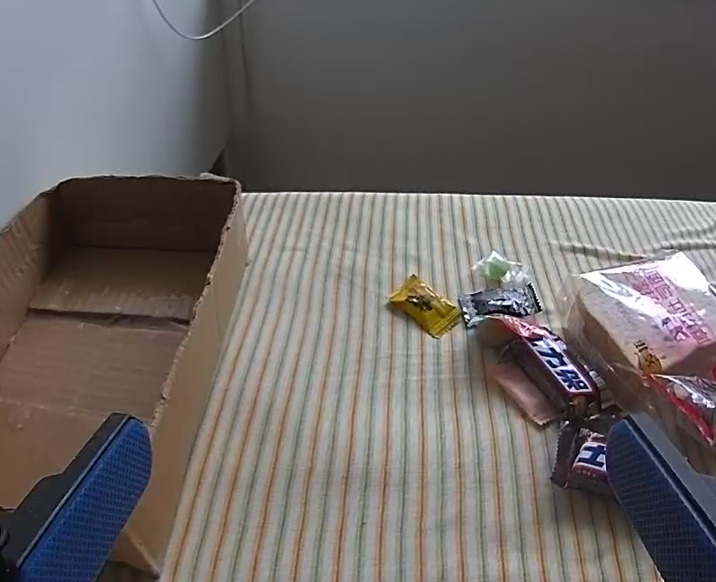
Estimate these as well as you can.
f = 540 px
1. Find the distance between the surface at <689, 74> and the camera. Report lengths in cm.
Its depth is about 73.1 cm.
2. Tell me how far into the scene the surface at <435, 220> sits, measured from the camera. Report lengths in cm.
The surface at <435, 220> sits about 42.8 cm away.
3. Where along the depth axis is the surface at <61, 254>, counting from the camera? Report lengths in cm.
The surface at <61, 254> sits about 38.4 cm away.
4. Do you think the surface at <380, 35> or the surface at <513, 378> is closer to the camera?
Should be the surface at <513, 378>.
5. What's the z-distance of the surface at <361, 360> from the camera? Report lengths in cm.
31.9 cm from the camera.
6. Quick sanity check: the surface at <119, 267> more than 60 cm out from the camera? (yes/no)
no
